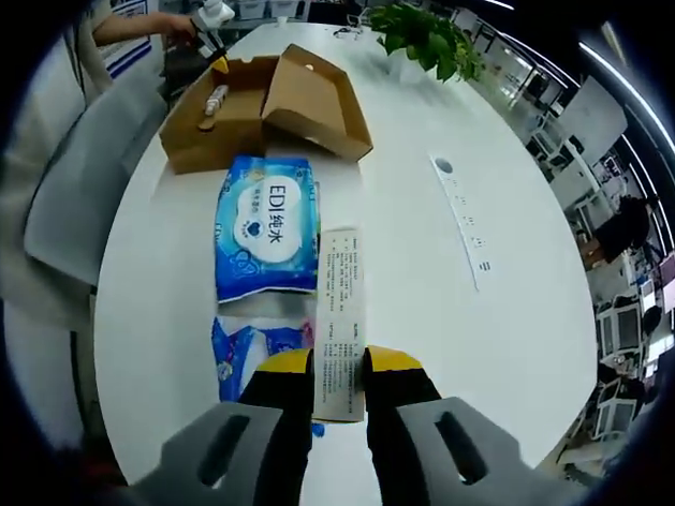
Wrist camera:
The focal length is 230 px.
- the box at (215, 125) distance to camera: 8.7 inches
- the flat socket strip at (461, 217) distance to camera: 13.3 inches
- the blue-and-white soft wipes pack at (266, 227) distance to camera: 9.1 inches
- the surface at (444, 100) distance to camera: 22.3 inches
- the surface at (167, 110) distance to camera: 13.4 inches
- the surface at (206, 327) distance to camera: 8.2 inches
